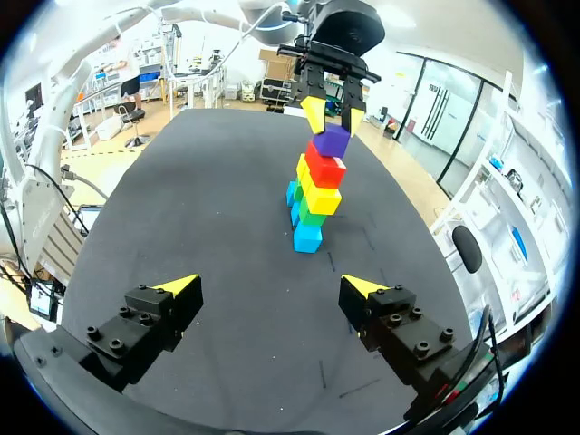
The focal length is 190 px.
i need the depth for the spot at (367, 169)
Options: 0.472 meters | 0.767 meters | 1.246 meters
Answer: 0.472 meters
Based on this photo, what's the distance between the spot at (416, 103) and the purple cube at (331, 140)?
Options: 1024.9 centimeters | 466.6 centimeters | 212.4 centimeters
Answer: 466.6 centimeters
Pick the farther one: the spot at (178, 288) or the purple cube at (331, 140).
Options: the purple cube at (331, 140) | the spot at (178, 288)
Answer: the purple cube at (331, 140)
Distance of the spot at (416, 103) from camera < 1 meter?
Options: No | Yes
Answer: No
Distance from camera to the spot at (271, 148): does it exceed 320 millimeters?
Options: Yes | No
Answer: Yes
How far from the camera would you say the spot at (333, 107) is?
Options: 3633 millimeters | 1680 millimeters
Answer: 3633 millimeters
